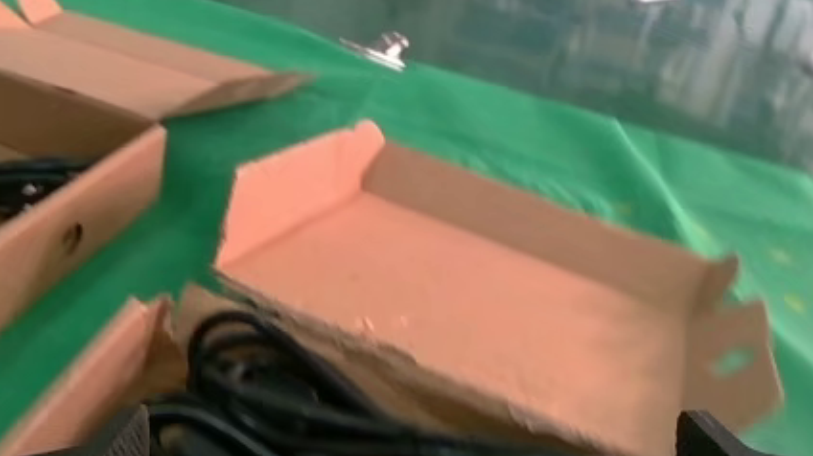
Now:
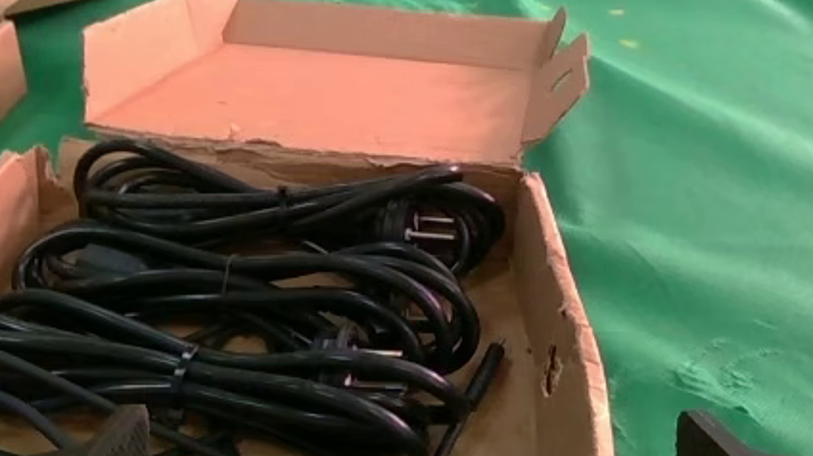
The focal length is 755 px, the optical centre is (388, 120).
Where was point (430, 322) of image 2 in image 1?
out of view
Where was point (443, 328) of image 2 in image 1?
out of view
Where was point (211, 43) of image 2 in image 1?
[350, 190]
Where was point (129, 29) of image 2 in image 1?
[279, 172]
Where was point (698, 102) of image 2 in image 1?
out of view
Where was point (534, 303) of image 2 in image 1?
out of view
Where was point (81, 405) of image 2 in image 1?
out of view
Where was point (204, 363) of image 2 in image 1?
out of view
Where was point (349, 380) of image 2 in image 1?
out of view
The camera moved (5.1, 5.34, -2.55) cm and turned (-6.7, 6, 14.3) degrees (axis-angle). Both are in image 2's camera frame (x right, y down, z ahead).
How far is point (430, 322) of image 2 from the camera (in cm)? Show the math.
Same point in image 1: out of view, so can't triangulate
Depth by eye ≈ 28.2 cm
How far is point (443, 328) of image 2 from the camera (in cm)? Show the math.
Same point in image 1: out of view, so can't triangulate
Depth by eye ≈ 27.8 cm
